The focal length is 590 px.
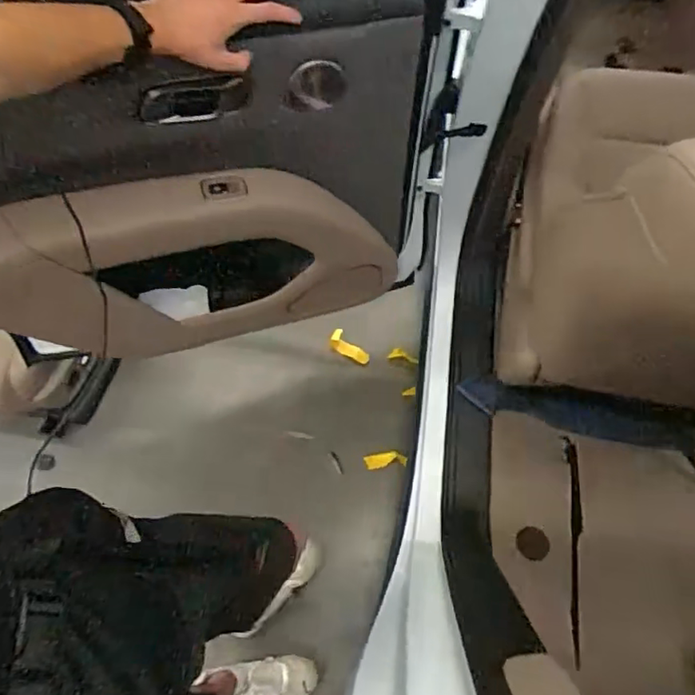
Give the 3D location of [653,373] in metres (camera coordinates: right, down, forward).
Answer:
(0.569, 0.048, 1.088)

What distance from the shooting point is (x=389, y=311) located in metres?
1.60

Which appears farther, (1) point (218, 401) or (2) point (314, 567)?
(1) point (218, 401)

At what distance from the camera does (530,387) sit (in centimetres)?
121.3

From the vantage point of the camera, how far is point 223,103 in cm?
75.9

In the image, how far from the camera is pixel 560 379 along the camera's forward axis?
3.858 feet

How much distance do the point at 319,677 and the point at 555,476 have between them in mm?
679

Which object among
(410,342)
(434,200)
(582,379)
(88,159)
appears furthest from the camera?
(410,342)

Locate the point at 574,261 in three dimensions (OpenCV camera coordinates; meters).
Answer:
(0.435, -0.164, 1.120)

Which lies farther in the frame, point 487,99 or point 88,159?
point 487,99

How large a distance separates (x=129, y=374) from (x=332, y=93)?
1.15 m

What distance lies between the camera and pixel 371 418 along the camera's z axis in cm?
159.4

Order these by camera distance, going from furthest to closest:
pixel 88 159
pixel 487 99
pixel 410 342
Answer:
pixel 410 342, pixel 487 99, pixel 88 159

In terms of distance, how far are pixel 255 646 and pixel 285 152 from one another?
108.1 cm

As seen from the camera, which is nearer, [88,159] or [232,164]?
[88,159]

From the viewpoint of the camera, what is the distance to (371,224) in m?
1.05

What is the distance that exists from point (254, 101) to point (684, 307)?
0.81 metres

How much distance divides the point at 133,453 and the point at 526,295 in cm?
109.5

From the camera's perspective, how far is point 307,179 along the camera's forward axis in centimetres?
94.4

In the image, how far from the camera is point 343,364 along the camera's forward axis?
1648mm

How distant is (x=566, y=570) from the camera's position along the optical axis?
1056 mm

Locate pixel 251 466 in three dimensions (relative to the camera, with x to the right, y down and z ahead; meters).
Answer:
(-0.261, 0.324, 1.586)

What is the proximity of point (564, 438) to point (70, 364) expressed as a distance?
1.13 meters
